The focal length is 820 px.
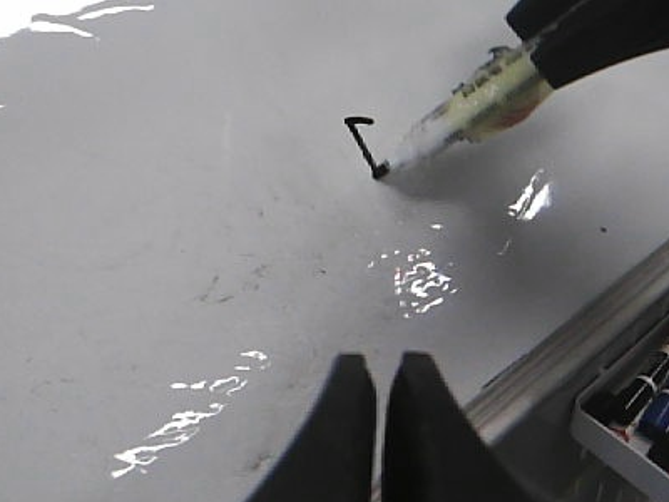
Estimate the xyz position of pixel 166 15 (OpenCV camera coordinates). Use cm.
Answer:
(-6.4, -8.9, 31.2)

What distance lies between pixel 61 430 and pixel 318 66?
169mm

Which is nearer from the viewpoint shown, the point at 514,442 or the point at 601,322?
the point at 514,442

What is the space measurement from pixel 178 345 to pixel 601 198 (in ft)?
0.730

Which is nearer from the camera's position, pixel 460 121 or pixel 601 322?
pixel 460 121

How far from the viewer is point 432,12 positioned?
1.236ft

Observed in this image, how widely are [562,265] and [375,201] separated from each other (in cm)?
10.0

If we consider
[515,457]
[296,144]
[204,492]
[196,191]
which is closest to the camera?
[204,492]

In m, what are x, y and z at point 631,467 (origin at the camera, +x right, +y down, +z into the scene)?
(0.179, 0.130, 0.504)

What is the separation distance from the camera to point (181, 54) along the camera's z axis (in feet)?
1.022

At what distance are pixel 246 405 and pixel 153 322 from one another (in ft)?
0.141

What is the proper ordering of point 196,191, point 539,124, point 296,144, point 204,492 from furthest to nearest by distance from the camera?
point 539,124, point 296,144, point 196,191, point 204,492

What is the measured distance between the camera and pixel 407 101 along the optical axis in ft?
1.171

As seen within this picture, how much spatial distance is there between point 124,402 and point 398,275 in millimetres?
116

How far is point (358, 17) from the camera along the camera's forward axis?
35.5 centimetres

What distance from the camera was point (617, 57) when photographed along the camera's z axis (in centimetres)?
28.3

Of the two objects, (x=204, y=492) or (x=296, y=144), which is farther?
(x=296, y=144)

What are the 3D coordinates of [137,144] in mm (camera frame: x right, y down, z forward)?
(-70, -38, 295)

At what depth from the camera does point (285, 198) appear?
0.317 metres

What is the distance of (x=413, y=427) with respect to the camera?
9.2 centimetres

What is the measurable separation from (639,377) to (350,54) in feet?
1.036

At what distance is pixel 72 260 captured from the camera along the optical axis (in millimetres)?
276

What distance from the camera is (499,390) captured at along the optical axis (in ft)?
1.116
